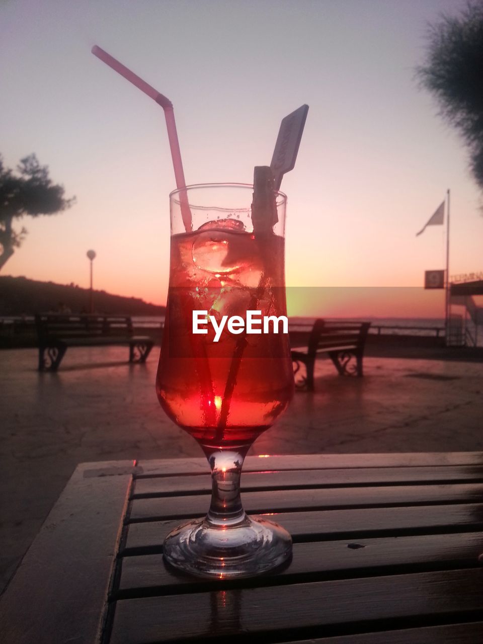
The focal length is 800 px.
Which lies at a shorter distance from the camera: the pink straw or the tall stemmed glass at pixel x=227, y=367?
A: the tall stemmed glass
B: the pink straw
A
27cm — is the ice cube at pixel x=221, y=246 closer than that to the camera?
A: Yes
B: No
B
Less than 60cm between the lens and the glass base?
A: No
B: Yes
B
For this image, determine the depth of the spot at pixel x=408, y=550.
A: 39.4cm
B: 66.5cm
A
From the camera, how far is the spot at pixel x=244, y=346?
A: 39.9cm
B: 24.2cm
A
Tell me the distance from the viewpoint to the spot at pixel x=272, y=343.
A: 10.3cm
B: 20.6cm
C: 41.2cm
C
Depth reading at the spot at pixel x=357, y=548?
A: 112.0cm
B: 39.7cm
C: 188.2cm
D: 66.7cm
B
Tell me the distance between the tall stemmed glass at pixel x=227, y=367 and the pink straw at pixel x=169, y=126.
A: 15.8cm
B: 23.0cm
A
